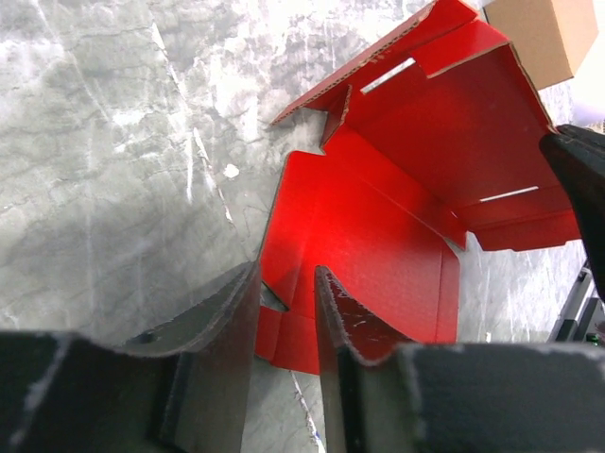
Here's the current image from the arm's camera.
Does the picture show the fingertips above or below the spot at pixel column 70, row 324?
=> above
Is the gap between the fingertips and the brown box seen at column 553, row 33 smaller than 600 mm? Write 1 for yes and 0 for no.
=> 1
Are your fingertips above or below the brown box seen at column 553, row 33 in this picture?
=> below
